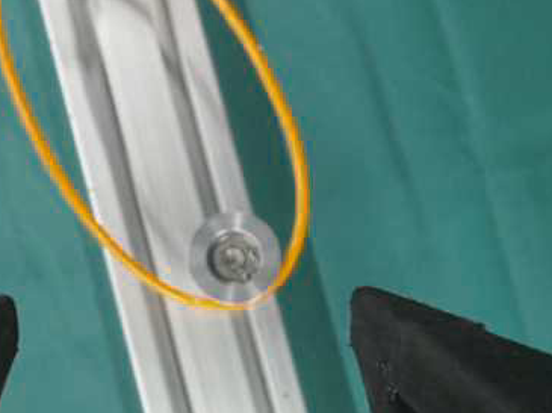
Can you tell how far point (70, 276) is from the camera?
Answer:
15.2 in
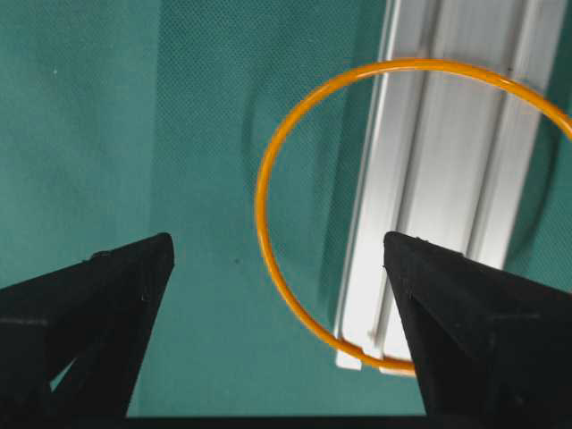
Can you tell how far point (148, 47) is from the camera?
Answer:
9.4 in
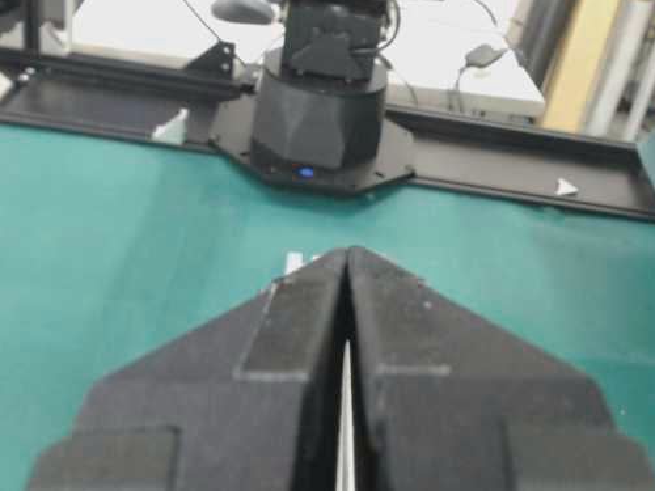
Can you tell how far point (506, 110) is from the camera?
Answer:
46.0 in
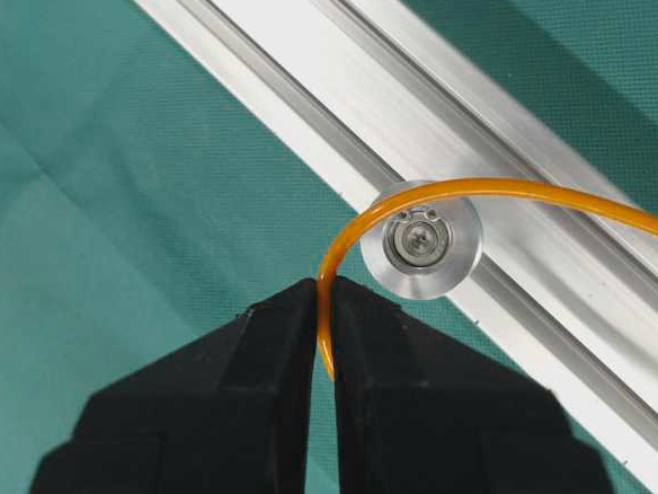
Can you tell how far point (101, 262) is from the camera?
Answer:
11.8 in
